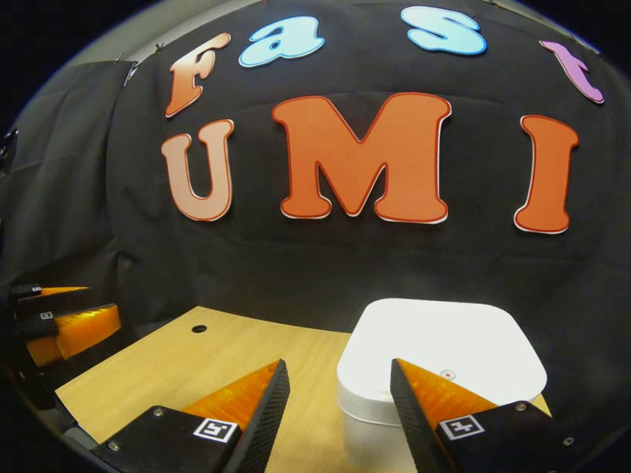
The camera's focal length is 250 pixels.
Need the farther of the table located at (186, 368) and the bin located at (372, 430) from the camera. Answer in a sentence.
The table is the farther one.
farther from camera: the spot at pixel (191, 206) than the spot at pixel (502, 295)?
Yes
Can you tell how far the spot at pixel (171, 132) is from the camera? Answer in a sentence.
I'd say 0.564 metres.
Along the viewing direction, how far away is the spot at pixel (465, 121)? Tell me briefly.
0.348 metres or so.
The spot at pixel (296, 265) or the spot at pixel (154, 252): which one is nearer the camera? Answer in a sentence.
I'd say the spot at pixel (296, 265).
